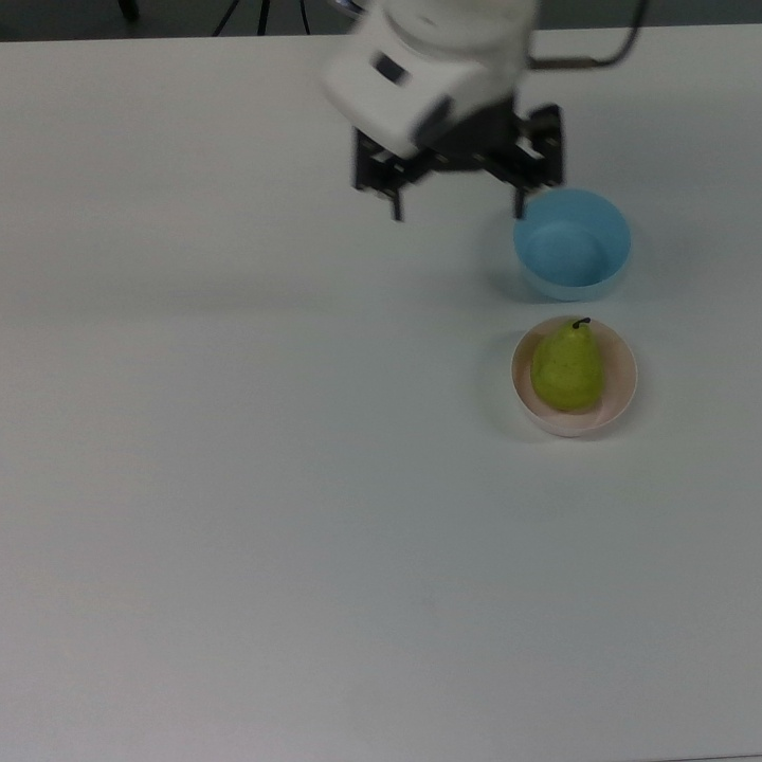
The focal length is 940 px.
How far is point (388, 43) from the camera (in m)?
0.526
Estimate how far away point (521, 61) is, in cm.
54.9
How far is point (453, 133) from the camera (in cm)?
58.8
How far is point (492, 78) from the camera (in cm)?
54.0
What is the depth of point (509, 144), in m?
0.640
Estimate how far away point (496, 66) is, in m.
0.532
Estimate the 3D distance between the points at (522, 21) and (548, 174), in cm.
16.1
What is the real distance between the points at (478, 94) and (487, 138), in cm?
5.8
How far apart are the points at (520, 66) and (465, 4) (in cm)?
6.9
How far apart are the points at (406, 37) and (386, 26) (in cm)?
1.8
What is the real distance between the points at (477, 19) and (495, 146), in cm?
14.6
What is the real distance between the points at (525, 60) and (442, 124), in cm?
6.3
